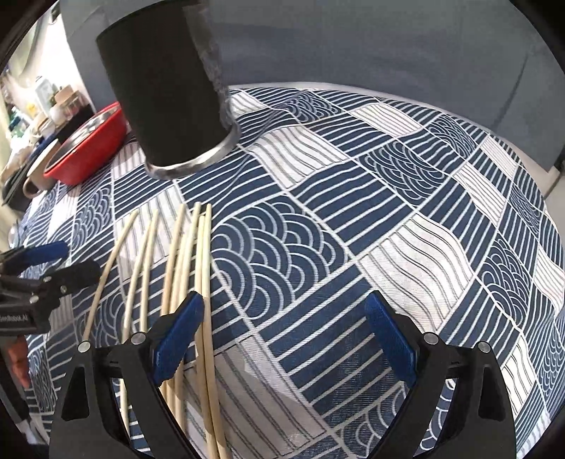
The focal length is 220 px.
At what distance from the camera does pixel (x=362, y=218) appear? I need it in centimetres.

The depth is 14.8 cm.

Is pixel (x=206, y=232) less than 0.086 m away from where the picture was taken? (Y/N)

N.

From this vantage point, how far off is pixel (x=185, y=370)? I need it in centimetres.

Around 9.9 cm.

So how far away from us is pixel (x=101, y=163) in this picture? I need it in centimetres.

I'd say 21.3 cm.

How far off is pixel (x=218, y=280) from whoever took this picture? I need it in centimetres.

The camera is 13.0 cm from pixel (x=218, y=280).

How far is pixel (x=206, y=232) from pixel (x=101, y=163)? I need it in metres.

Around 0.232 m.

